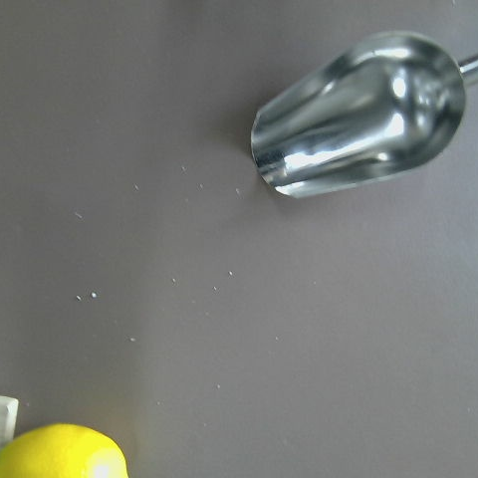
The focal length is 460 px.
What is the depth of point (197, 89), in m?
0.347
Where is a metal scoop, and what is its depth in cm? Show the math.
Position in the image: (359, 114)
Edge pixels: (368, 38), (440, 152)
Size in the image = sqrt((440 - 368)^2 + (152 - 38)^2) = 135 px
Real size: about 9.4 cm
Distance from the camera = focal length * real size / size in the image = 460 * 9.4 / 135 = 32.0 cm
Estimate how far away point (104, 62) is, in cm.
34.2
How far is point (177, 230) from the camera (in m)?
0.349
